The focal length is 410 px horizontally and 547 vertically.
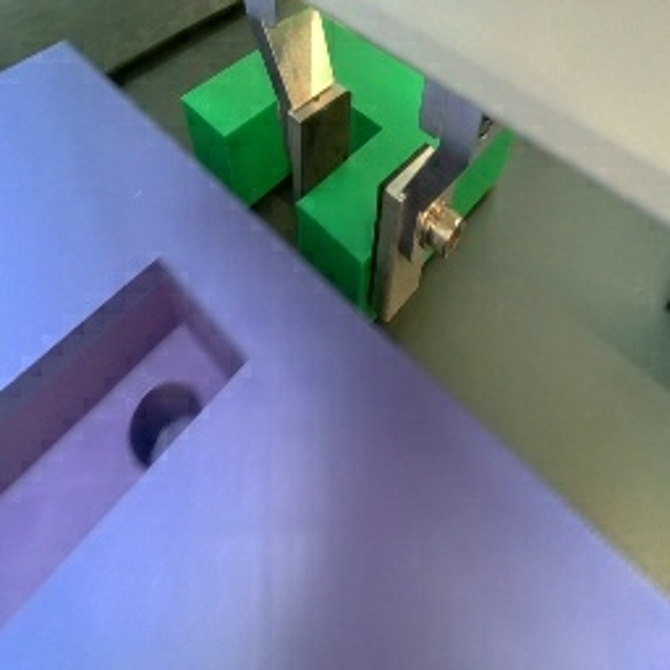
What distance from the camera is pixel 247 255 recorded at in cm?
10.1

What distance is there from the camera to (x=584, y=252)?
6.87 inches

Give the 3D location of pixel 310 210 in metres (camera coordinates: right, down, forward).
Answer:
(-0.006, -0.034, 0.145)

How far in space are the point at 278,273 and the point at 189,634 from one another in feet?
0.192

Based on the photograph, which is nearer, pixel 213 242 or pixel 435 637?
pixel 435 637

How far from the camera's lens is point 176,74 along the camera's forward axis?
0.796 ft

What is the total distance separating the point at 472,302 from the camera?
0.534 ft

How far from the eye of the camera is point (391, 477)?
7.5cm

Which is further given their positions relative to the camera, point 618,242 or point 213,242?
point 618,242

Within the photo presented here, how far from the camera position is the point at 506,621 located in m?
0.064

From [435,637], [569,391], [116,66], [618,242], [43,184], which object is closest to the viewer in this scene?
[435,637]

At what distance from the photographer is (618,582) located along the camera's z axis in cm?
6.6

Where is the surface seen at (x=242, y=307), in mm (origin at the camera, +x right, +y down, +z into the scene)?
(-19, -5, 93)

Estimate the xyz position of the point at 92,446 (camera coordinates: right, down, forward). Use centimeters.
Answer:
(-5.8, 2.0, 10.1)

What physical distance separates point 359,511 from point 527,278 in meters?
0.130

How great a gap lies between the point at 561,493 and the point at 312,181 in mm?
116

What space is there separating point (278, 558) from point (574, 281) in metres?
0.154

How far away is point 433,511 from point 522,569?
0.016 metres

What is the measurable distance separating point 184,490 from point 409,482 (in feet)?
0.135

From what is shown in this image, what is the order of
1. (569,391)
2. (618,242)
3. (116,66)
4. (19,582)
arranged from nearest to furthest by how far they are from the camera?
(19,582) < (569,391) < (618,242) < (116,66)

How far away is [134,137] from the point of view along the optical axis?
0.405 feet

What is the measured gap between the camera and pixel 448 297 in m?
0.164
